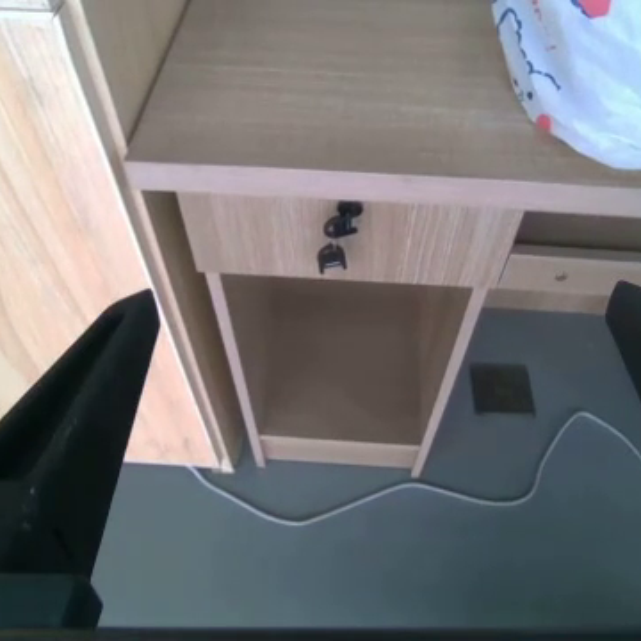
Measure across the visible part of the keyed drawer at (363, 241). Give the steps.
Actual size: about 27.2 cm
Endpoints: (187, 232), (507, 249)
Size in the image = sqrt((507 - 187)^2 + (249 - 232)^2) = 320 px
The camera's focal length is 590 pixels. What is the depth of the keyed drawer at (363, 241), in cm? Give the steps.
Distance from the camera = focal length * actual size / size in the image = 590 * 27.2 / 320 = 50.1 cm
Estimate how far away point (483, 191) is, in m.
0.429
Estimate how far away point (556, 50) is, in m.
0.409
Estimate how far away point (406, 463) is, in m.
0.981
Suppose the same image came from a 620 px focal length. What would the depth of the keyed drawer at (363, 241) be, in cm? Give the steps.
Distance from the camera = focal length * actual size / size in the image = 620 * 27.2 / 320 = 52.7 cm
